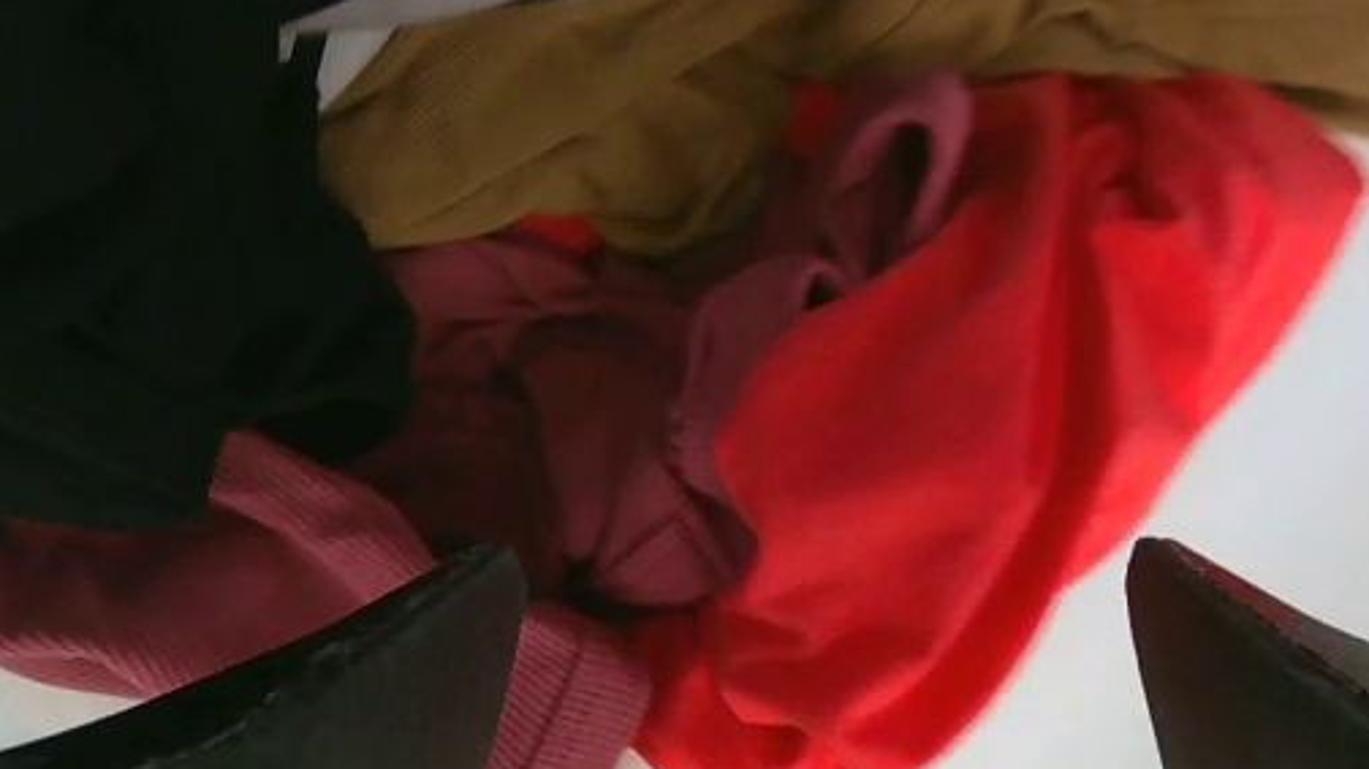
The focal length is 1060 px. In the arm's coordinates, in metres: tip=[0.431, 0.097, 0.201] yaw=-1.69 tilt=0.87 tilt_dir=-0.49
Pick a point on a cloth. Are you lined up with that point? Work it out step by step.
Cloth: pixel (952, 438)
Spot straight below the gripper: (669, 487)
Gap right in the picture ≈ 0.042 m
Gap up in the picture ≈ 0.013 m
Picture right, in the arm's axes = (cos(yaw), sin(yaw)) = (cos(-1.69), sin(-1.69)) = (-0.119, -0.993)
Picture up, in the arm's axes = (-sin(yaw), cos(yaw)) = (0.993, -0.119)
Move = gap right · picture right + gap up · picture up = 0.042 · (-0.119, -0.993) + 0.013 · (0.993, -0.119) = (0.008, -0.043) m
Goal = tip + move = (0.431, 0.097) + (0.008, -0.043) = (0.439, 0.054) m
Length of the move = √(0.008² + (-0.043)²) = 0.044 m
Lined up (within 0.02 m)? 0.044 ≥ 0.02, so no
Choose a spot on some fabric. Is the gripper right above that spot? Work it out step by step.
Fabric: pixel (167, 289)
Spot straight below the gripper: (669, 487)
Gap right in the picture ≈ -0.081 m
Gap up in the picture ≈ 0.039 m
Picture right, in the arm's axes = (cos(yaw), sin(yaw)) = (cos(-1.69), sin(-1.69)) = (-0.119, -0.993)
Picture up, in the arm's axes = (-sin(yaw), cos(yaw)) = (0.993, -0.119)
Move = gap right · picture right + gap up · picture up = -0.081 · (-0.119, -0.993) + 0.039 · (0.993, -0.119) = (0.048, 0.076) m
Goal = tip + move = (0.431, 0.097) + (0.048, 0.076) = (0.479, 0.173) m
Length of the move = √(0.048² + 0.076²) = 0.090 m
Lined up (within 0.02 m)? 0.090 ≥ 0.02, so no
